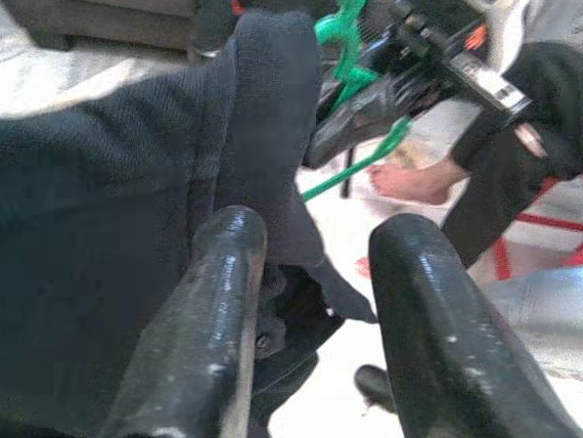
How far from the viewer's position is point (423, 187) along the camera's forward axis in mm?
901

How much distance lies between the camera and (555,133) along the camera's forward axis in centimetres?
63.1

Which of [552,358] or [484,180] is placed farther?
[484,180]

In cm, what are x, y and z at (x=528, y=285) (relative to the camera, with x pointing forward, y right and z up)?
(37.8, 21.7, -6.1)

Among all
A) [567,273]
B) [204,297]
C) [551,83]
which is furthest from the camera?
[551,83]

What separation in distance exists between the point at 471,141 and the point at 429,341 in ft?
2.60

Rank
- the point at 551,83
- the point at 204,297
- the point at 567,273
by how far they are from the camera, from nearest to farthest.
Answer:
the point at 204,297
the point at 567,273
the point at 551,83

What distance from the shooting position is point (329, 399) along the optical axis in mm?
806

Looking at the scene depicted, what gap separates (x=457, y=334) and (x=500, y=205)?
75.4 centimetres

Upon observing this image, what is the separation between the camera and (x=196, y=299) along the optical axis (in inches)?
2.48

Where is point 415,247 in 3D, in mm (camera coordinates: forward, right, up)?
(82, 25, -6)

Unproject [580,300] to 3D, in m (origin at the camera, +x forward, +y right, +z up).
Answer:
(0.328, 0.229, -0.065)

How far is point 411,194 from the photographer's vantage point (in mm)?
918

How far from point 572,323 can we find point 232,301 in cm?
36.2

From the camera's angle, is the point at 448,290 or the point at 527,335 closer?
the point at 448,290

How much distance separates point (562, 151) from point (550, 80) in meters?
0.11

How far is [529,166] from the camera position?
0.66 m

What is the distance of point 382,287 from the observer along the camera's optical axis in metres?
0.09

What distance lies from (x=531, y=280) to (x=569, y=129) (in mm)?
359

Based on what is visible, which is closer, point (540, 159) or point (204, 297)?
point (204, 297)

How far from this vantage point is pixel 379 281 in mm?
95

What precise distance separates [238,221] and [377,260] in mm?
34

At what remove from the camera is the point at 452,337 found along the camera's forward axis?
0.199 ft
